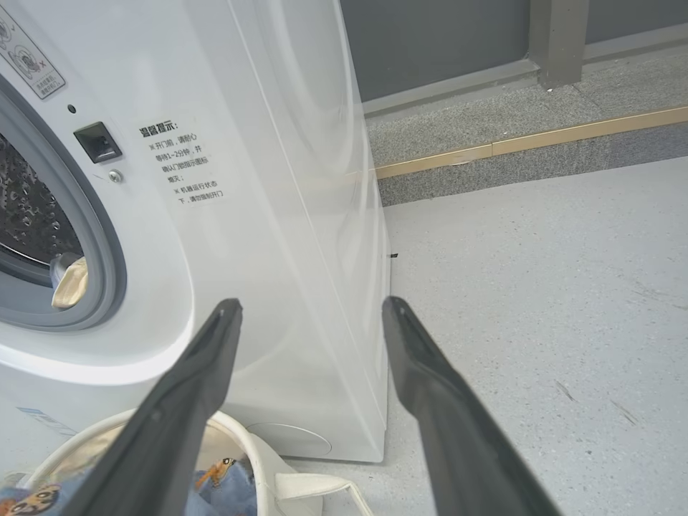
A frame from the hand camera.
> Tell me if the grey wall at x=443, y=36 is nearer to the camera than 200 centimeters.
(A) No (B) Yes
B
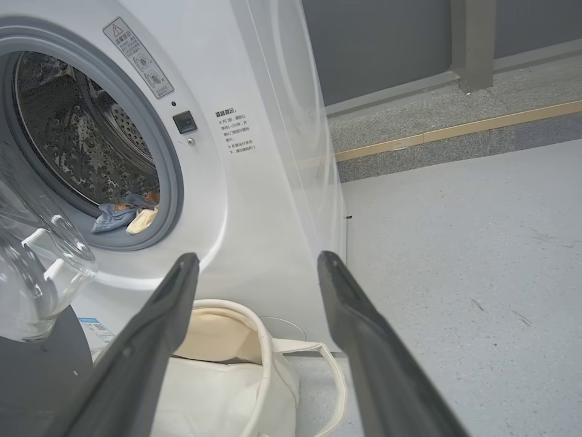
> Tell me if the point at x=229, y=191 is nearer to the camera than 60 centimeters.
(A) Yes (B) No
A
